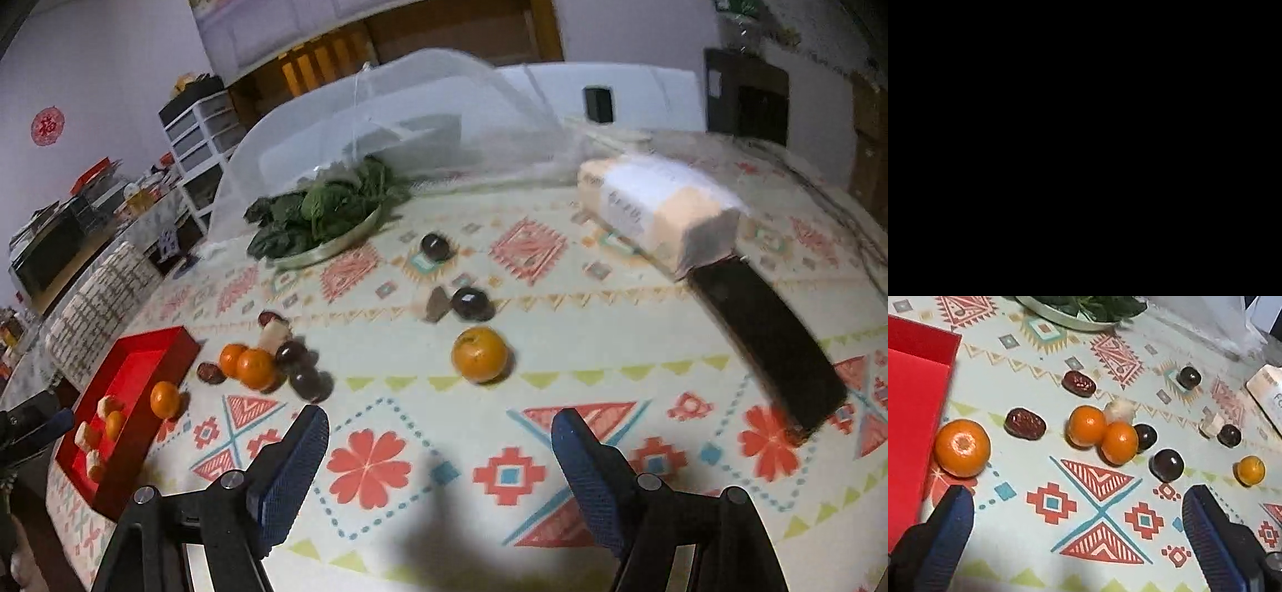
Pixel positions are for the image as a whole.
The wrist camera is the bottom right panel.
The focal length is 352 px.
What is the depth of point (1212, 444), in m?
0.38
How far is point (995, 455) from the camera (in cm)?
24.6
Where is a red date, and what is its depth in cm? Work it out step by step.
Location: (1026, 424)
Edges: (1006, 417), (1044, 433)
Size in the image = √((1044 − 1006)² + (433 − 417)²) = 41 px
Actual size ≈ 3.2 cm
Distance = focal length × actual size ÷ size in the image = 352 × 3.2 ÷ 41 = 27.5 cm
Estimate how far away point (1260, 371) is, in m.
0.50
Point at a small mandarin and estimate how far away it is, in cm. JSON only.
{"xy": [1249, 471], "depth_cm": 34.1}
